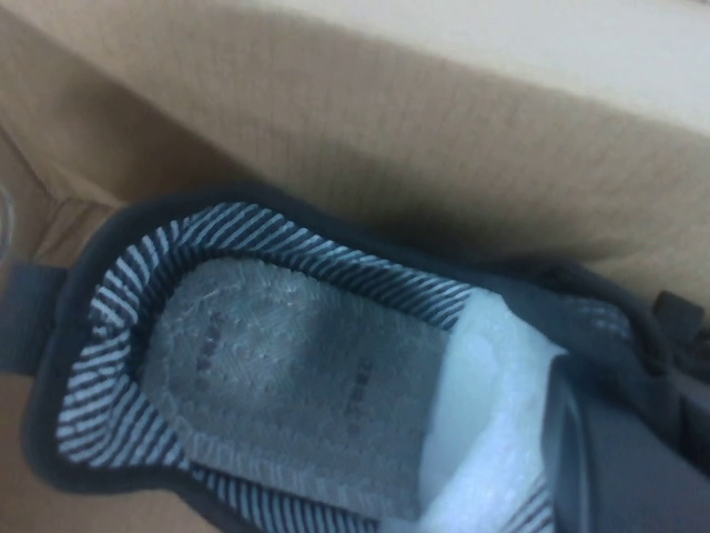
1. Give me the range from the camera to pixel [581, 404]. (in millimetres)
100 millimetres
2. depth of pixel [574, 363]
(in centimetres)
11.1 centimetres
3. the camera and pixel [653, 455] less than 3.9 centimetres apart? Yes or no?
No
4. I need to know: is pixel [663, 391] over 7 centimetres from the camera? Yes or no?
Yes
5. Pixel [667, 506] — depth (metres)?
0.078 metres
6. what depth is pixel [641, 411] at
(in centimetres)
9.7 centimetres
